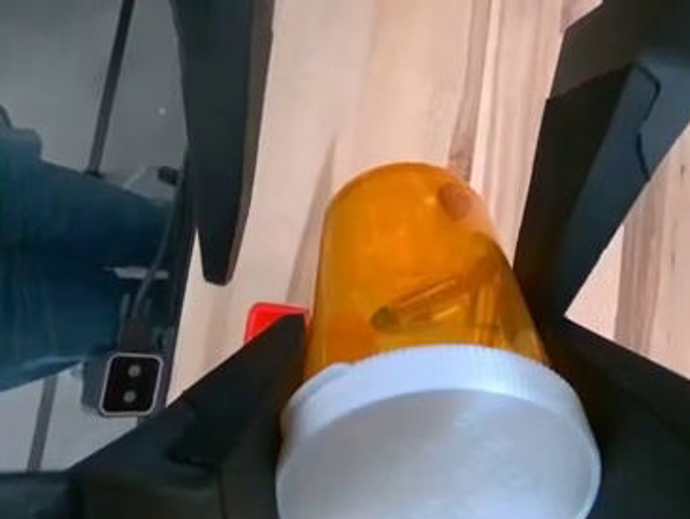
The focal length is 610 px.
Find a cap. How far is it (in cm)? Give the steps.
Position in the image: (436, 478)
Opposite edges: (281, 459), (598, 459)
Size in the image = 598 − 281 = 317 px
Physical size ≈ 3.9 cm
Distance = focal length × physical size ÷ size in the image = 610 × 3.9 ÷ 317 = 7.5 cm
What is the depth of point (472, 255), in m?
0.10
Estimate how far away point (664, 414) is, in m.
0.07
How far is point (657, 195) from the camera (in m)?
0.28
